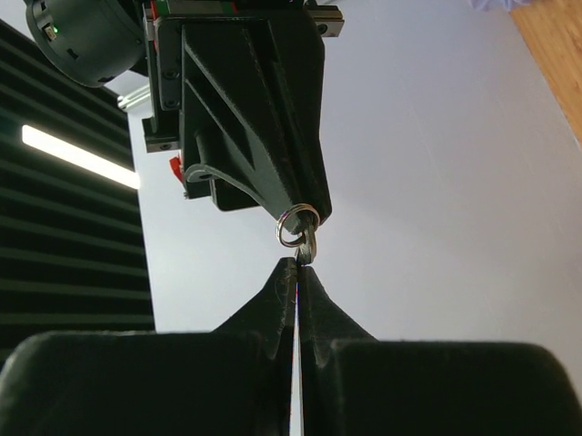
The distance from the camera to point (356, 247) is 77.0 cm.
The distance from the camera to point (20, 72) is 206.2 cm.
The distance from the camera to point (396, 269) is 73.1 cm.
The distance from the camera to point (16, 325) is 163.2 cm.
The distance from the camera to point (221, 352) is 3.4 cm.
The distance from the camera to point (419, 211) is 74.0 cm.
